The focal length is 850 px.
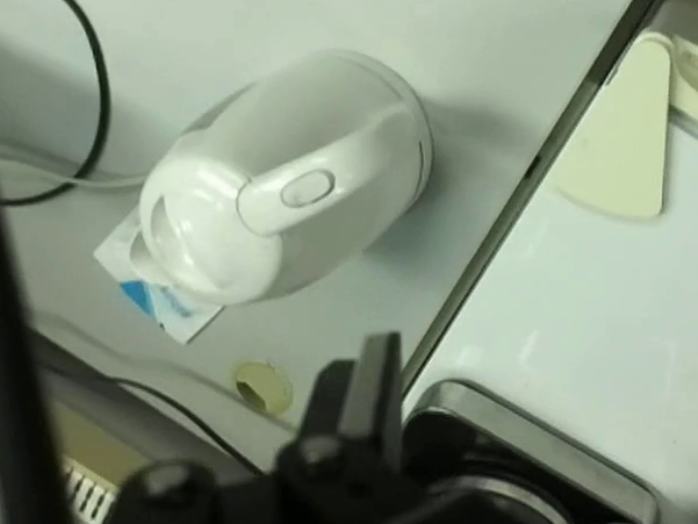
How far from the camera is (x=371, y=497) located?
0.11 m

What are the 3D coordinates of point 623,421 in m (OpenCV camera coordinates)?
(0.199, 0.117, 0.599)

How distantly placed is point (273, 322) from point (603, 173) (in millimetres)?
477

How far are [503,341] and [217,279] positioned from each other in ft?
0.70

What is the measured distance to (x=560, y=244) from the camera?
58.2 cm

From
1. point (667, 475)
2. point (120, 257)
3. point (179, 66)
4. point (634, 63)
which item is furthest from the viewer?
point (120, 257)

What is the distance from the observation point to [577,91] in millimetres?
722

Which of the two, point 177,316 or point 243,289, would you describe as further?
point 177,316

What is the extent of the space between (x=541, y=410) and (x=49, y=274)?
66.3 centimetres

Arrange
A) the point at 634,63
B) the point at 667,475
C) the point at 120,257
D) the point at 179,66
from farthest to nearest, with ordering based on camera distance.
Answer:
1. the point at 120,257
2. the point at 179,66
3. the point at 667,475
4. the point at 634,63

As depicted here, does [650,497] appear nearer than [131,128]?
Yes

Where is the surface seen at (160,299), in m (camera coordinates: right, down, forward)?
(-0.200, 0.041, 0.966)

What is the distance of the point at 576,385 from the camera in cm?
60.6

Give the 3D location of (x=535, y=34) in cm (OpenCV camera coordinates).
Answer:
(15.7, -19.1, 70.2)

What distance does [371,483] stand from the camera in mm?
110

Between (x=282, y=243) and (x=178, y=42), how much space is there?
33.0cm

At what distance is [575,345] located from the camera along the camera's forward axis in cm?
59.7

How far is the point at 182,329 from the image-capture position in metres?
0.98

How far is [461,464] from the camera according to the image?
1.977 feet

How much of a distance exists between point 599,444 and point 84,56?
65.0 centimetres

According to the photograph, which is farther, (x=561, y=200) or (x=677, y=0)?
(x=677, y=0)

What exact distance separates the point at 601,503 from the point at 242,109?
0.39m

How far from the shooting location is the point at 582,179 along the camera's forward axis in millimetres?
562
